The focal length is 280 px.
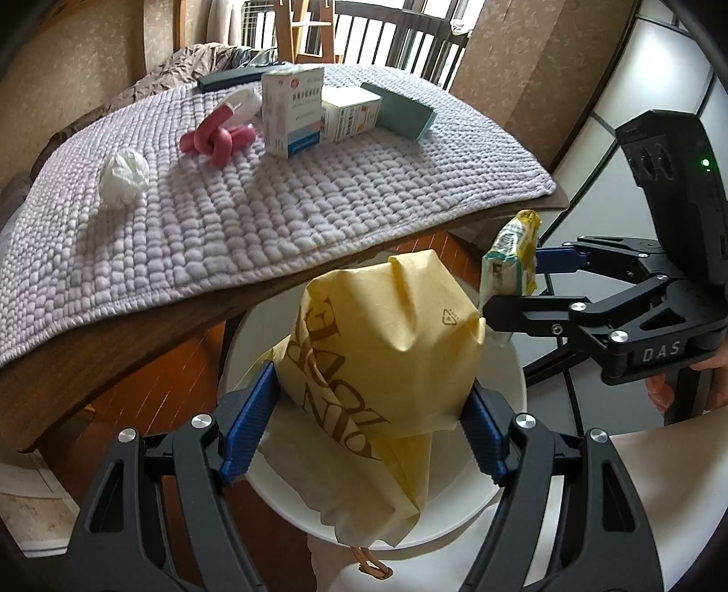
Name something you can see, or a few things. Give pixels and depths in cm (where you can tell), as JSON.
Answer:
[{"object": "crumpled white tissue", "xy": [122, 180]}, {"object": "pink knotted toy", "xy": [218, 140], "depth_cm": 15.2}, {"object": "packet", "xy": [509, 256]}, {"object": "white bin", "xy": [505, 377]}, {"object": "crumpled yellow paper bag", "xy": [381, 360], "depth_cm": 8.4}]

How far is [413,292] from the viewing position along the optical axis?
3.60 inches

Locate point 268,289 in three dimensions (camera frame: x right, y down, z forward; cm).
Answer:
(-4.8, -0.5, 13.7)

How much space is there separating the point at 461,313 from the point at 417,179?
0.14 meters

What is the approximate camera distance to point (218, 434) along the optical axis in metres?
0.07

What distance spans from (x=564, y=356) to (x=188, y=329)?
0.84 m

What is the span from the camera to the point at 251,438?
8.0 cm

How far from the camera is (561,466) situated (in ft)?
0.18

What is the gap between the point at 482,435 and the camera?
0.250 ft

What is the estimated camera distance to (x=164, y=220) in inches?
5.34

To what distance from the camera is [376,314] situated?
3.45 inches

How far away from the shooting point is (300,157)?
0.19 metres

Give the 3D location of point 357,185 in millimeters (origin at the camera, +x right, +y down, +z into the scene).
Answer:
(-3, -80, 184)

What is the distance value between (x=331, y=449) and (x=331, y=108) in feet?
0.71

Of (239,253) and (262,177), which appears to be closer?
(239,253)

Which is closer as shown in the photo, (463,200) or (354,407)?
(354,407)

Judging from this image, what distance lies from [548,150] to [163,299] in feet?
4.28

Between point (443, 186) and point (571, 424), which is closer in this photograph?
point (443, 186)
